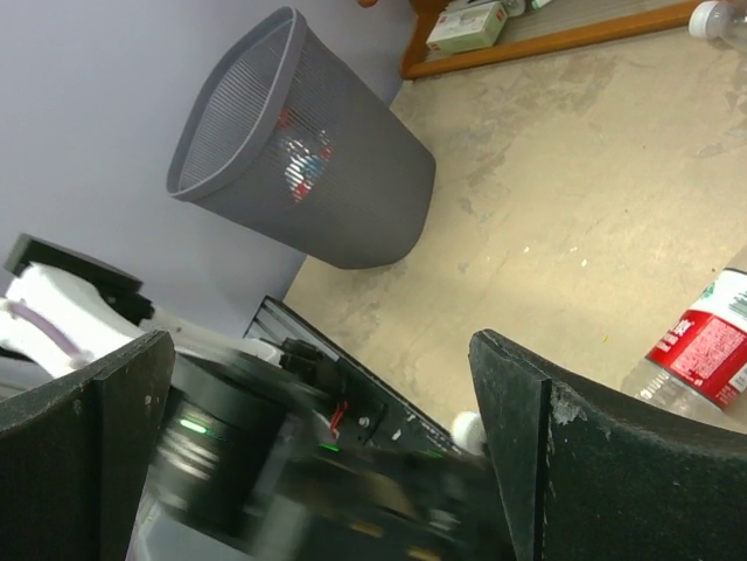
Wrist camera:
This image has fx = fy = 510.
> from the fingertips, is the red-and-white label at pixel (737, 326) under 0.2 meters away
no
